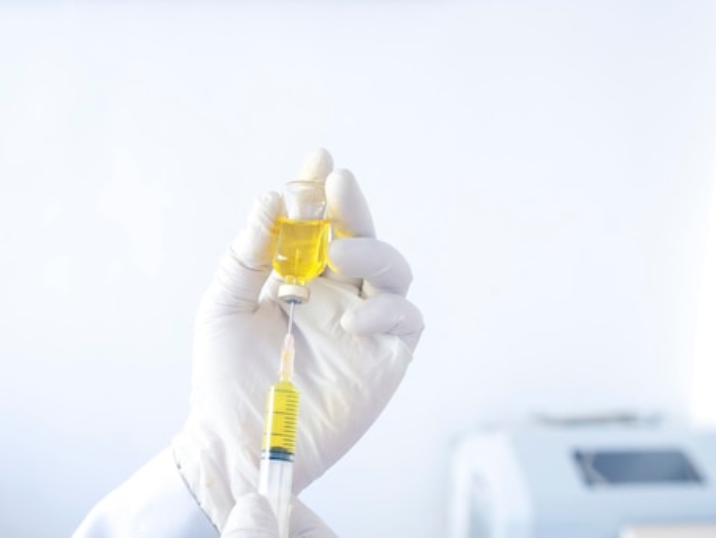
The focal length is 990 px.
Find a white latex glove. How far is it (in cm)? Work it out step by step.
Position in the image: (325, 336)
Endpoints: (208, 513), (366, 204)
Size in the image = √((366 - 208)² + (513 - 204)²) = 347 px
Physical size ≈ 17.9 cm
Distance = focal length × physical size / size in the image = 990 × 17.9 / 347 = 51.1 cm
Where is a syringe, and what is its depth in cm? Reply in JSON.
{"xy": [279, 436], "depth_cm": 46.8}
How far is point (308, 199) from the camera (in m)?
0.476
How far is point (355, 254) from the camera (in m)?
0.487
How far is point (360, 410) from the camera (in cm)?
50.5
